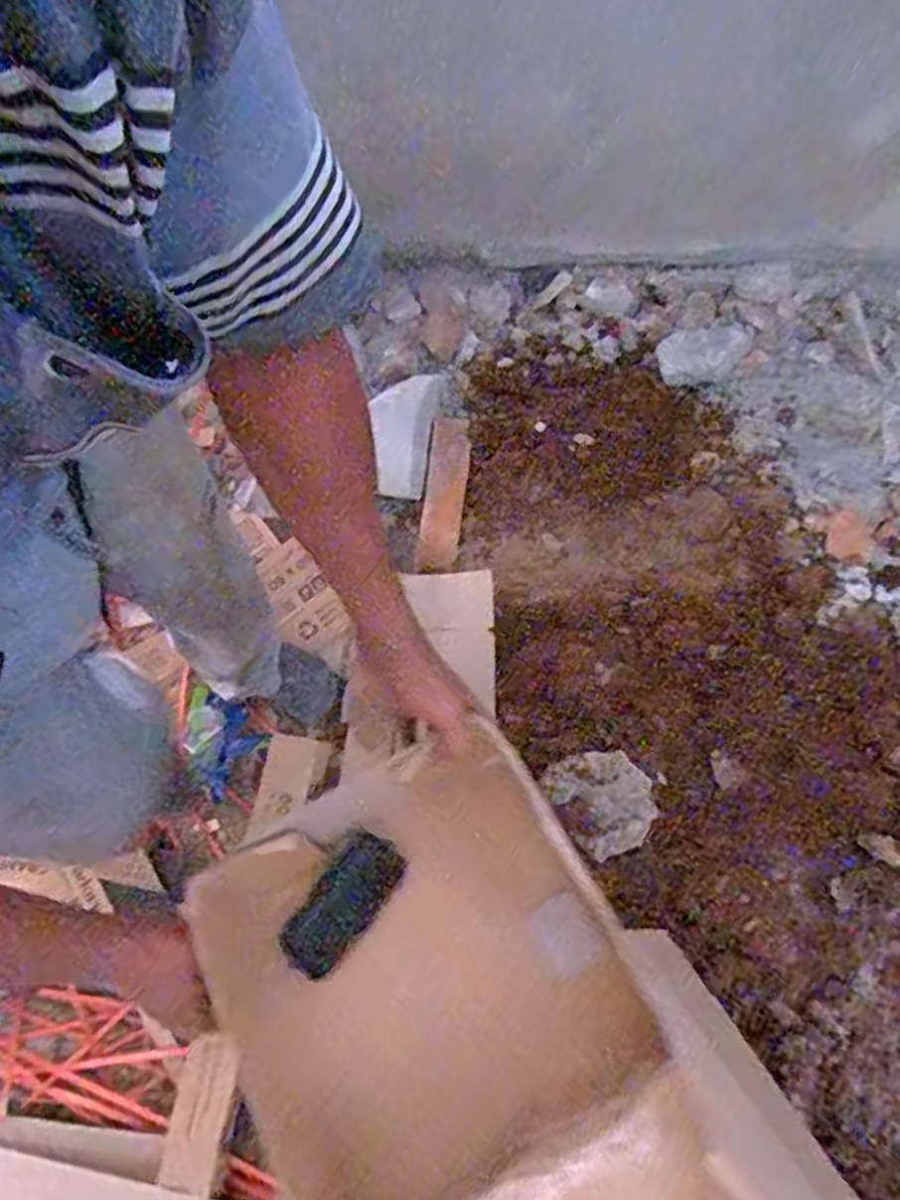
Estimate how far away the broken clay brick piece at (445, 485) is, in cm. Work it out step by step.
Opposite edges: (456, 418), (433, 572)
Real span ≈ 25.5 cm
Span in the image = sqrt((456 - 433)^2 + (572 - 418)^2) = 156 px
Focal length ≈ 760 px
Depth = focal length * real span / span in the image = 760 * 25.5 / 156 = 124.2 cm
